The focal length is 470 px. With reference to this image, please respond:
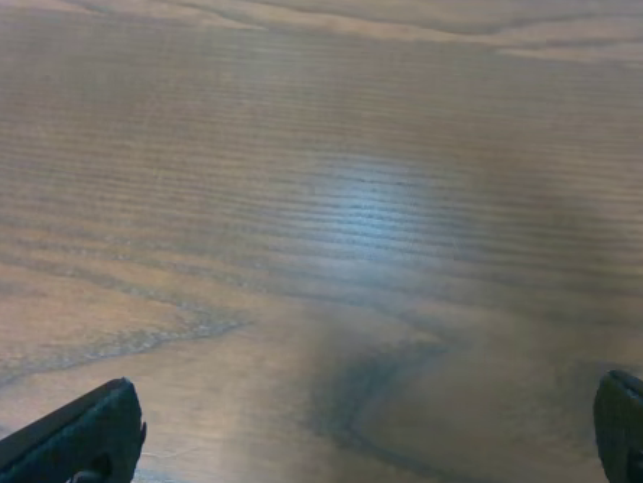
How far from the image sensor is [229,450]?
174 millimetres

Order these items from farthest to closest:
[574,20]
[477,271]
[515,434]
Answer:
[574,20]
[477,271]
[515,434]

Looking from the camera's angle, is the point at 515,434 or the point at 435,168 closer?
the point at 515,434

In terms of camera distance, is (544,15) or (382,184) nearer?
(382,184)

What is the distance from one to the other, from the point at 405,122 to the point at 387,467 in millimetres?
166

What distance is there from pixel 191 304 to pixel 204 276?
1.3 centimetres

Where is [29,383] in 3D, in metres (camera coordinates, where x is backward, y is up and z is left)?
(-0.189, -0.055, 0.112)

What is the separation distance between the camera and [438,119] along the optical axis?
0.809 ft

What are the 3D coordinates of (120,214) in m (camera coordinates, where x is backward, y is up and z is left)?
(-0.225, 0.012, 0.093)

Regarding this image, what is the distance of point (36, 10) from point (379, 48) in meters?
0.21

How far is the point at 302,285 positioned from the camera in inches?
8.03

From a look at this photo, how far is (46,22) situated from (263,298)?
228 mm

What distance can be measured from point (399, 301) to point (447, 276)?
0.080 feet

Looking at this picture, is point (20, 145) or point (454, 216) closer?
point (454, 216)

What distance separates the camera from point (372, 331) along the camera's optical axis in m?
0.19

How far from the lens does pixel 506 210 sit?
0.22 meters

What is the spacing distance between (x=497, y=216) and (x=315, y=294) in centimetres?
9.4

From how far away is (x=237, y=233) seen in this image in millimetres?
217

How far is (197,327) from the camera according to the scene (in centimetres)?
19.7

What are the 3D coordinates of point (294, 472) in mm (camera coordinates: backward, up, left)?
(-169, -83, 10)

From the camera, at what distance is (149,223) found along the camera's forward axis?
8.73 inches

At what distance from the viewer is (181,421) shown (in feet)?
0.59

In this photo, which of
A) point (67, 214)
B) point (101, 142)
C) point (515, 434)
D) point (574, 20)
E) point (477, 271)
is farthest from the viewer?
point (574, 20)
